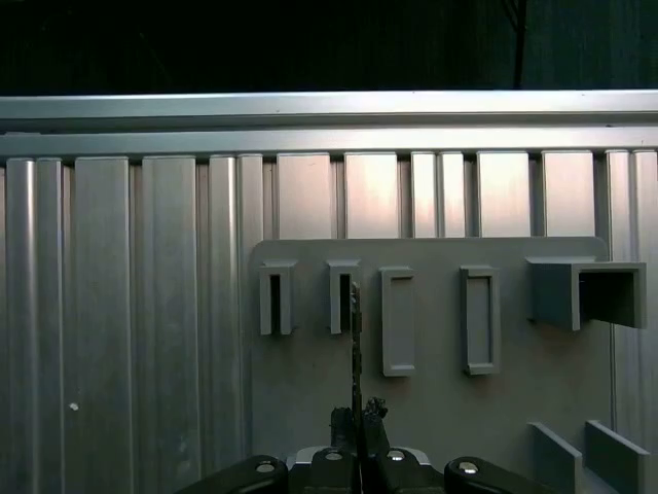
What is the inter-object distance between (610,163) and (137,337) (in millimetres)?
301

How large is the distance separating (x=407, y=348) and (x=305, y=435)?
0.255 ft

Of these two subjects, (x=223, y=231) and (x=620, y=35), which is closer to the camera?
(x=223, y=231)

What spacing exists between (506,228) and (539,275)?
0.03 meters

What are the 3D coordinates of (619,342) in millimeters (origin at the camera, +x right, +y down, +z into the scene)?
(174, 54, 241)

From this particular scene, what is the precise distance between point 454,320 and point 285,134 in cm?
14.7

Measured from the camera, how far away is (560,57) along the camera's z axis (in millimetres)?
1092

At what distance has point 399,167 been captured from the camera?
0.808 ft

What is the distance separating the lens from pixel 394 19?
42.34 inches

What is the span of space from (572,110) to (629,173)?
0.171 feet

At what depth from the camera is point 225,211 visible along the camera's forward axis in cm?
23.9

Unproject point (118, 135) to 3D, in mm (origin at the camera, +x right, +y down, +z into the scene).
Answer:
(-123, -69, 238)

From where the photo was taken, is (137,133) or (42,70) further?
(42,70)

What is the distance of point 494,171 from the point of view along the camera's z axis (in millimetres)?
243

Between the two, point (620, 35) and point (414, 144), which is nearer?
point (414, 144)

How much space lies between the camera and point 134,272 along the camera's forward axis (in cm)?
23.7

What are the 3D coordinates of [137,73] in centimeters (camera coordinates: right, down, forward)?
(-50.0, -47.0, 106.0)

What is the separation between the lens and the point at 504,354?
0.772ft

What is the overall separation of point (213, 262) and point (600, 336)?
0.23 metres

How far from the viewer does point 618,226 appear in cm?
24.4

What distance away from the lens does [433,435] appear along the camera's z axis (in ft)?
0.77
